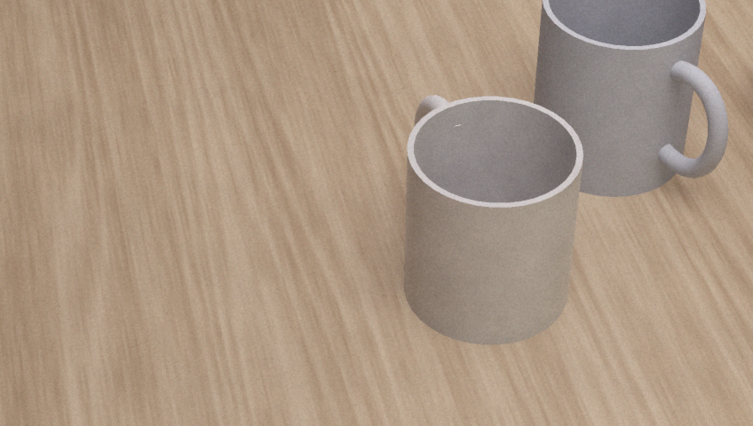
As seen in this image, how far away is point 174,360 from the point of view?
0.822 m

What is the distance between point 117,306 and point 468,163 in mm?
184

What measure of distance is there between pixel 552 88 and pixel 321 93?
0.148 metres

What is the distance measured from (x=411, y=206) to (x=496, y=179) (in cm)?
7.1

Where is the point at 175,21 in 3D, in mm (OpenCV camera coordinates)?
(-118, -112, 1029)

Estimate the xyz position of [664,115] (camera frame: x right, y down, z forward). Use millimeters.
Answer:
(145, -49, 886)

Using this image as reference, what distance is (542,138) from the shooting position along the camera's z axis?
0.837 meters

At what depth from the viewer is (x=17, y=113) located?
3.158ft

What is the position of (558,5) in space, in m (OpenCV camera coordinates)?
(0.095, -0.108, 0.913)

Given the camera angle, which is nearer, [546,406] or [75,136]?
[546,406]

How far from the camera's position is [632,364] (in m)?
0.823

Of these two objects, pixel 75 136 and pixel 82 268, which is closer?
pixel 82 268

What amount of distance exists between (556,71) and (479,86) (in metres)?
0.107

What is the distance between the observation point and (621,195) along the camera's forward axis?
2.996 ft

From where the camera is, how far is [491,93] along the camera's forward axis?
3.213 feet

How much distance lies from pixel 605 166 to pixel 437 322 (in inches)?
5.28

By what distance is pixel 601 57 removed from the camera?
85.8 centimetres

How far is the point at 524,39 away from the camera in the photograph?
3.341ft

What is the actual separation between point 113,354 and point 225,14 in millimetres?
281

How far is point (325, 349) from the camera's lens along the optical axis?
0.829 meters

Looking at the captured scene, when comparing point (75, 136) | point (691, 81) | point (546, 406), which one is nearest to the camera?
point (546, 406)

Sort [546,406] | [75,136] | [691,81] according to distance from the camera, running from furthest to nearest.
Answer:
1. [75,136]
2. [691,81]
3. [546,406]
